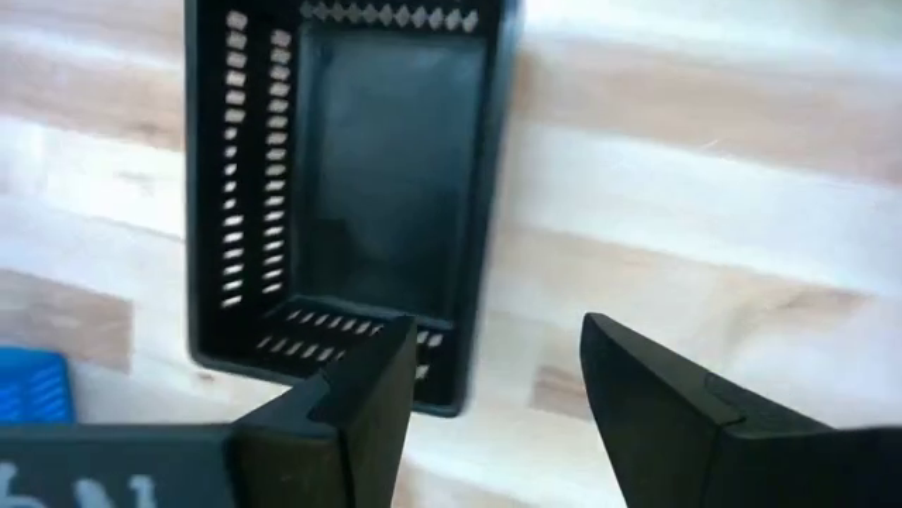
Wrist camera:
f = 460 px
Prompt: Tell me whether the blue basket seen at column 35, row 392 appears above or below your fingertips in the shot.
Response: In the shot, the blue basket seen at column 35, row 392 is below the fingertips.

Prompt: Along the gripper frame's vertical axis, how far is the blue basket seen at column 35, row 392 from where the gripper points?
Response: Looks like 10.7 cm down.

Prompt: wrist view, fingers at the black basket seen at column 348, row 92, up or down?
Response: Go up to aim at the black basket seen at column 348, row 92.

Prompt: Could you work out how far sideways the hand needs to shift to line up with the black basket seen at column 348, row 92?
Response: From here, 6.0 cm left.

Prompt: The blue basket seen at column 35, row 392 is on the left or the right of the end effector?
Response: Going by the photo, left.

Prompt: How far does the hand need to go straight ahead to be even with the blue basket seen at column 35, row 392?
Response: 11.7 cm forward.

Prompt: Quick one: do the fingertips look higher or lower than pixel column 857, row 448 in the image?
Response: The fingertips are higher in the image.

